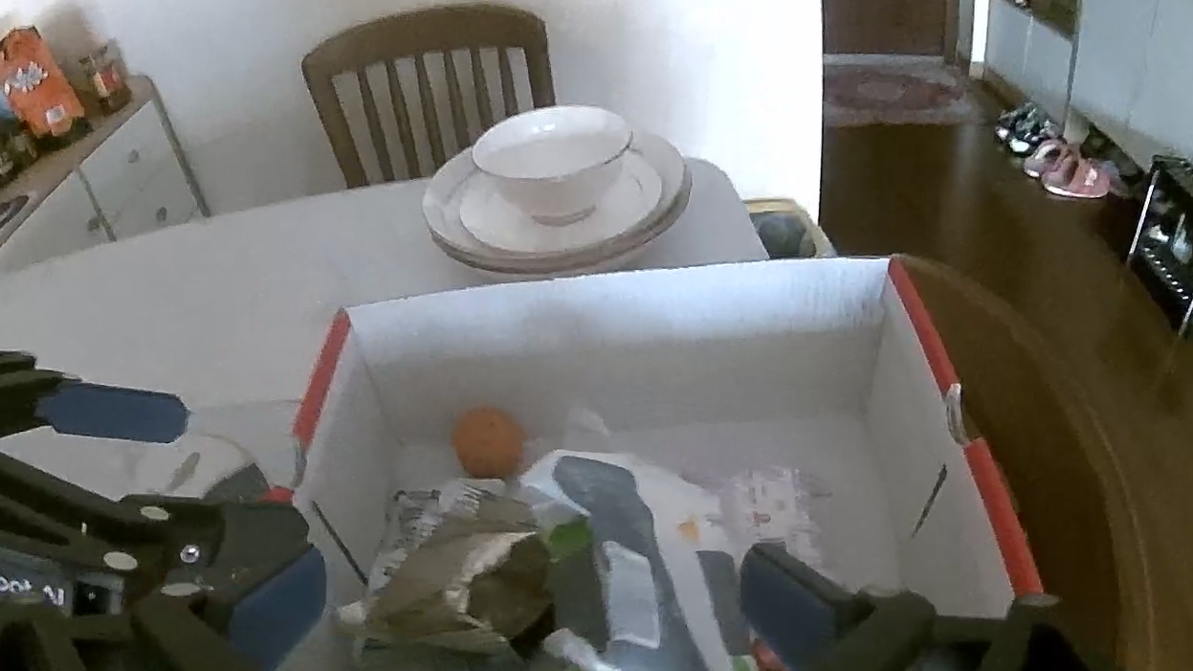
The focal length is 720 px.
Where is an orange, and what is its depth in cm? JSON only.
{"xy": [487, 438], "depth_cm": 38.1}
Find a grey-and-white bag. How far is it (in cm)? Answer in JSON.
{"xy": [629, 556], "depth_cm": 21.1}
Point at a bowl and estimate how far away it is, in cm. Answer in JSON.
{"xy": [552, 173], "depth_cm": 50.4}
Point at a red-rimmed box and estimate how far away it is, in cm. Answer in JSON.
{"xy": [925, 346], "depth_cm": 27.1}
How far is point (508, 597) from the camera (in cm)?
27.4
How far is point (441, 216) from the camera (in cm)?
52.2
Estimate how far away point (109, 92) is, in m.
1.135
